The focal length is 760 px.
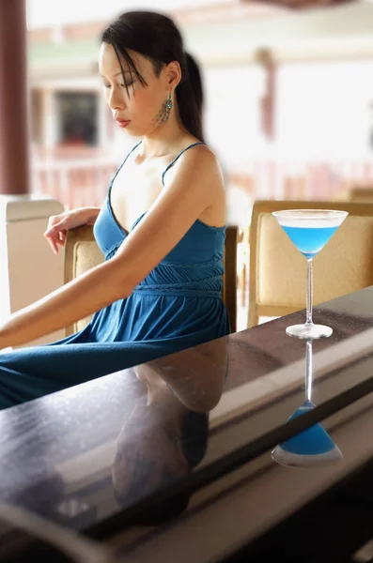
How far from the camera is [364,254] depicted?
2.00 metres

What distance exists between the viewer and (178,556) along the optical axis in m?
0.58

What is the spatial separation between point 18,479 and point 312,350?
1.76 ft

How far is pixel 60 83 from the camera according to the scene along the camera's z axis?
587 inches

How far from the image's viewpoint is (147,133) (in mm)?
1579

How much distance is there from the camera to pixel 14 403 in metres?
1.23

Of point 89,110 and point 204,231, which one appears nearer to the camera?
point 204,231

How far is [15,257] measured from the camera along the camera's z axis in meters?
2.88

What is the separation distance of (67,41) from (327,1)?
8.55m

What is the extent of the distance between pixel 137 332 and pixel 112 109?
0.44 m

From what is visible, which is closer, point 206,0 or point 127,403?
point 127,403

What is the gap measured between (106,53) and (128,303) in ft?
1.63

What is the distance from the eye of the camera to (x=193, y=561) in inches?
22.9

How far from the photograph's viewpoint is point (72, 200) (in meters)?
7.02

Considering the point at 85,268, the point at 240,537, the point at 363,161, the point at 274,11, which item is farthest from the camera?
the point at 274,11

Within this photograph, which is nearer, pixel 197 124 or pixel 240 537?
pixel 240 537

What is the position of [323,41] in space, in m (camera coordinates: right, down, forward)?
(1.89, -3.30, 10.44)

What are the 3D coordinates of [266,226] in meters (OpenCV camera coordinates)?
(0.22, -0.15, 2.09)

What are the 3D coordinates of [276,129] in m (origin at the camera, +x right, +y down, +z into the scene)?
(1.52, -2.58, 12.81)

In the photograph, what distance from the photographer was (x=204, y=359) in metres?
1.00

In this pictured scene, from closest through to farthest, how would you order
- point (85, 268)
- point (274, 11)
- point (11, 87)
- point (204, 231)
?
point (204, 231) < point (85, 268) < point (11, 87) < point (274, 11)

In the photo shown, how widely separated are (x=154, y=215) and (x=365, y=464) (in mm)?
672

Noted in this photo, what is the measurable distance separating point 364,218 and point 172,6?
9.54 m
